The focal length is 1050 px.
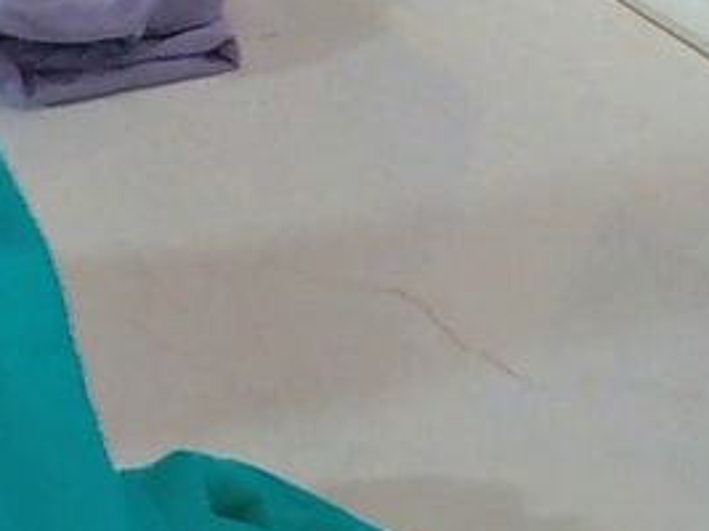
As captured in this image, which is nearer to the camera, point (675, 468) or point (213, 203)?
point (675, 468)

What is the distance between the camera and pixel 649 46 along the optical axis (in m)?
0.667

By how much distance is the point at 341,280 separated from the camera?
47.2cm

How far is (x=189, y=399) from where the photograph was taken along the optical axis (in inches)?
15.96

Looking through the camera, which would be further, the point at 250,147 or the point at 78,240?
the point at 250,147

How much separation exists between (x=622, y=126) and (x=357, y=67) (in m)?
0.145

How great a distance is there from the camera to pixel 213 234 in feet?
1.572

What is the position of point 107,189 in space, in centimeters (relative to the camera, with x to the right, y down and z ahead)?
(-11.7, -3.6, 48.8)

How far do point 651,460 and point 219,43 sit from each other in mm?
306

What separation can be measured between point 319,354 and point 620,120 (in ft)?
0.830

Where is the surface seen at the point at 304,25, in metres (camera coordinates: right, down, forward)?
(-0.031, -0.138, 0.624)

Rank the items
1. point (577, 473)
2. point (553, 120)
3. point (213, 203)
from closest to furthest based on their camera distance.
point (577, 473)
point (213, 203)
point (553, 120)

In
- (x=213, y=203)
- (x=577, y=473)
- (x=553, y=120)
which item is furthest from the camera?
(x=553, y=120)

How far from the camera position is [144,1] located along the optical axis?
21.09 inches

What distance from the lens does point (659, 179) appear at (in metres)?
0.568

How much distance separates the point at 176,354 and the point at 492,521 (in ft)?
0.459

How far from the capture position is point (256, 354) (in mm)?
430

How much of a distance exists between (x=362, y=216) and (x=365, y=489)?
0.519ft

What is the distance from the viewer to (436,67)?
612mm

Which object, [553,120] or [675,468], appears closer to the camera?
[675,468]

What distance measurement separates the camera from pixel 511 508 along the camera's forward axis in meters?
0.397

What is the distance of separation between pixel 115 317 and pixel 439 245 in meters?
0.157

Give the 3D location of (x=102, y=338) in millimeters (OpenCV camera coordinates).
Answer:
(-104, 30, 420)
